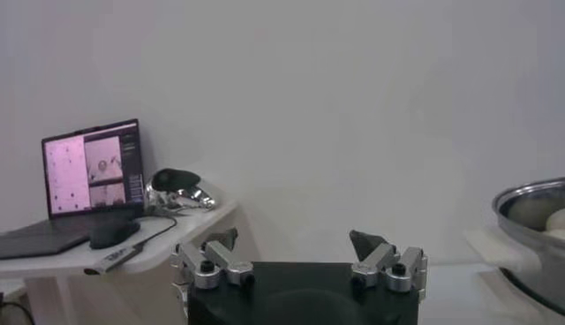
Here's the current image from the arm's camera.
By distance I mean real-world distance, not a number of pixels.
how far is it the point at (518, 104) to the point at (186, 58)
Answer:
That's roughly 778 mm.
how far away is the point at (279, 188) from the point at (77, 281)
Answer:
I'd say 764 mm.
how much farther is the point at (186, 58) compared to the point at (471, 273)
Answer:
Roughly 202 mm.
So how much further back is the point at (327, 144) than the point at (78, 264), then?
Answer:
207 mm.
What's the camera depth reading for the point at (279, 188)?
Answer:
731 mm.
